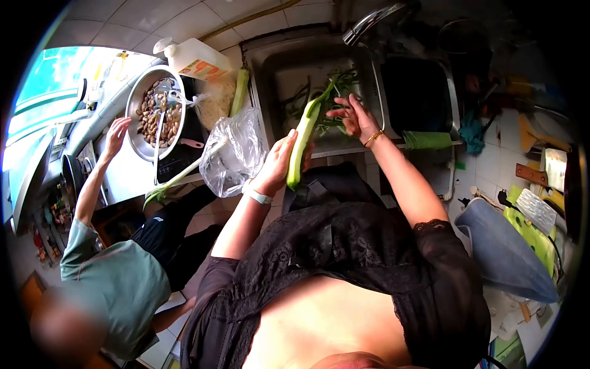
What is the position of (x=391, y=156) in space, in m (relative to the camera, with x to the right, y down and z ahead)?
(0.214, -0.084, 0.366)

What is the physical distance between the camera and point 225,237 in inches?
15.09

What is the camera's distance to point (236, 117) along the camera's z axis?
1.680ft

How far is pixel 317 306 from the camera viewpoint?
20.0cm

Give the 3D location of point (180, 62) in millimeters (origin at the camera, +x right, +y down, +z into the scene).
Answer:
(-275, -326, 313)

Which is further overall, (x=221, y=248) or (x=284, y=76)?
(x=284, y=76)

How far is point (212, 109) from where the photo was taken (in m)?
0.495

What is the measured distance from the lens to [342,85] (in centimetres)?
63.6

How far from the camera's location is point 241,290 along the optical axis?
23.4cm

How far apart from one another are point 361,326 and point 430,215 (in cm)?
25.9

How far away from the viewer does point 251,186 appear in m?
0.370

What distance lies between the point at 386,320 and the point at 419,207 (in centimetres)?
25.0

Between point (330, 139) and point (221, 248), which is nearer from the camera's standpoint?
point (221, 248)

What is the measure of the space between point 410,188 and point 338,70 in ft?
1.871

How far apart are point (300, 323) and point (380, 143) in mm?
379

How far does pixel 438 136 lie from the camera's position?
1.643 ft

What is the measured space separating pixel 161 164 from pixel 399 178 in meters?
0.800

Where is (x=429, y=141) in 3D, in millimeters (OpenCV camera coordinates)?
(456, -178, 488)

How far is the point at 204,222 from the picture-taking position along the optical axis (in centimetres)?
113.7

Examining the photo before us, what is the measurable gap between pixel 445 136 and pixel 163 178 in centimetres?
110.0

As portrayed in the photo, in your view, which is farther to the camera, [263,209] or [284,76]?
[284,76]
